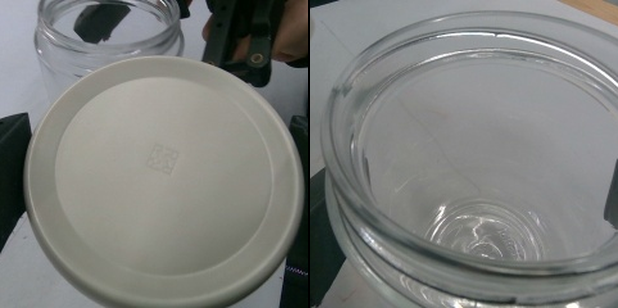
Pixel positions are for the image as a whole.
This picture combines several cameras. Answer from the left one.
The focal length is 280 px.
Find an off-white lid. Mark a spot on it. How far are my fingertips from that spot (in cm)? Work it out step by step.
Where the fingertips would meet: at (153, 142), depth ≈ 10.8 cm
Off-white lid: at (160, 175), depth ≈ 8.0 cm
Forward = object depth - fingertip depth = 8.0 - 10.8 = -2.8 cm
Right of the fingertips ≈ 0.1 cm
Down from the fingertips ≈ 1.1 cm
Total distance = sqrt(forward^2 + right^2 + down^2) = sqrt((-2.8)^2 + 0.1^2 + 1.1^2) = 3.0 cm
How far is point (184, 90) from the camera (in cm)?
9.0
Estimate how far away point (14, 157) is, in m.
0.08
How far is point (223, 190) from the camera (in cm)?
7.8
